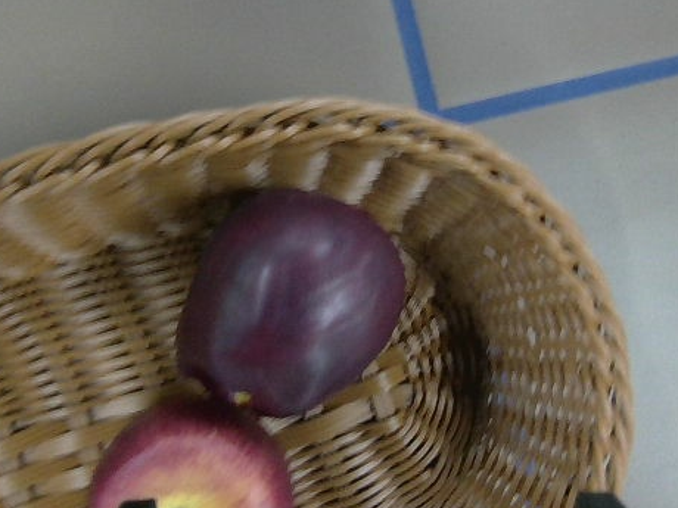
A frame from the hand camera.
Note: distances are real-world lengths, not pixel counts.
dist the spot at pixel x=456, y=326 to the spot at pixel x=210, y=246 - 121 mm
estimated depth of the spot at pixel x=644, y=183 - 351 mm
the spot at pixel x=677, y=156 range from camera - 354 mm
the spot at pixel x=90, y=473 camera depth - 290 mm
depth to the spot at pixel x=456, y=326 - 313 mm
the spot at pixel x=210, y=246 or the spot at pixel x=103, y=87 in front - The spot at pixel x=210, y=246
